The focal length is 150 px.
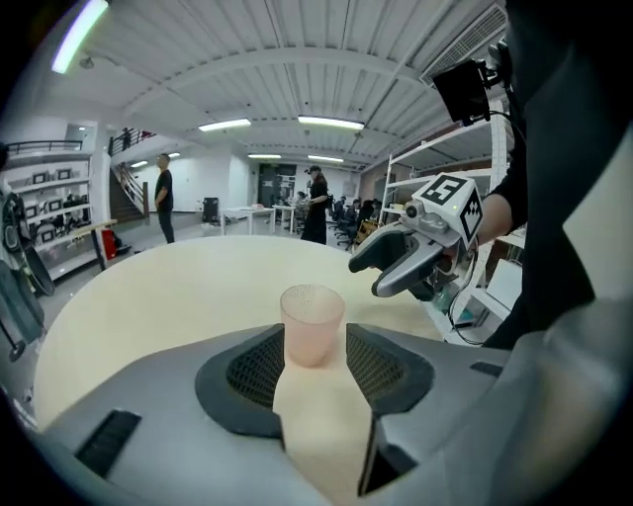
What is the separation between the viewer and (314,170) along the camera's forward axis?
2277 mm

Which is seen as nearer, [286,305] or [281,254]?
[286,305]

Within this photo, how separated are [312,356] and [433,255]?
0.200 meters

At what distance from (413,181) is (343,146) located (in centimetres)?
409.5

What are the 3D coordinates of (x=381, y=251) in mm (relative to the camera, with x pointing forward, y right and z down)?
(220, 96, -5)

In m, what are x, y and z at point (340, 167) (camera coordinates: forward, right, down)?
(5.311, 0.863, -3.413)

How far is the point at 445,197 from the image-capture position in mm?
145

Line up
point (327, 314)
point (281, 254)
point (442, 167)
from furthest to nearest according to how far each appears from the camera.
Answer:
point (442, 167) → point (281, 254) → point (327, 314)

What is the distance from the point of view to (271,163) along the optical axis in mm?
5516

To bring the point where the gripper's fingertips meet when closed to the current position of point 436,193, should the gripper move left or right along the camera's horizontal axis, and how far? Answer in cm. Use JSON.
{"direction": "right", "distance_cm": 14.5}

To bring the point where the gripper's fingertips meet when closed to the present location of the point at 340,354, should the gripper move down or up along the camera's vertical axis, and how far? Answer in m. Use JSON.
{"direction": "down", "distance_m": 0.114}

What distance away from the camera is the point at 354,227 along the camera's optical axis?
3.597m

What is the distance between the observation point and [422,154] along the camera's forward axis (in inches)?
66.67

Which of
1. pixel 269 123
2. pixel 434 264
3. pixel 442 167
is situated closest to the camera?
pixel 434 264

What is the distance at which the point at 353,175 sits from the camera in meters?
5.393

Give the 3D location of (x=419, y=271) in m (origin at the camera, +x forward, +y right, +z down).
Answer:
(0.146, 0.111, 0.018)

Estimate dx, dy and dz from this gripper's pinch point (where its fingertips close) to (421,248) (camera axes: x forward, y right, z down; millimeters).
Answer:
(46, 113, -61)

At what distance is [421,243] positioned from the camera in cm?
16.2

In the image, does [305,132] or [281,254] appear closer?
[281,254]

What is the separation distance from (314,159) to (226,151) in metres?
3.312

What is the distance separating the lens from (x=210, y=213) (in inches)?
199.54

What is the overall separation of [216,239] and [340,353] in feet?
2.560

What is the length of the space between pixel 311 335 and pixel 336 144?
19.395ft

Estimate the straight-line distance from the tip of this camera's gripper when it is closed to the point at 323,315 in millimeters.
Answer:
111

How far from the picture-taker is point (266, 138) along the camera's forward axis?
14.015 ft

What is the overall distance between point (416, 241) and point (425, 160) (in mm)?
2787
